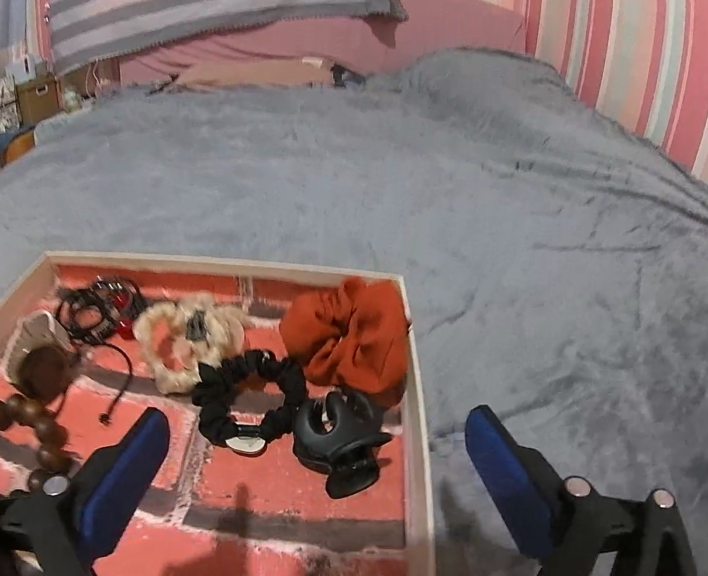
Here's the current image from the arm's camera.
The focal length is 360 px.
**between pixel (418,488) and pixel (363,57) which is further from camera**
pixel (363,57)

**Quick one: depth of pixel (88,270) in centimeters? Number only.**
26.0

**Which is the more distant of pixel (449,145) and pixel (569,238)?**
pixel (449,145)

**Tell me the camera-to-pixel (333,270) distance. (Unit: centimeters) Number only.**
27.1

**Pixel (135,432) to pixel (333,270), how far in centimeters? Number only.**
20.2

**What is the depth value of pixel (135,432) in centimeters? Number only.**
8.2

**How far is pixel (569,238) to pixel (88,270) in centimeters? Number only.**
52.5

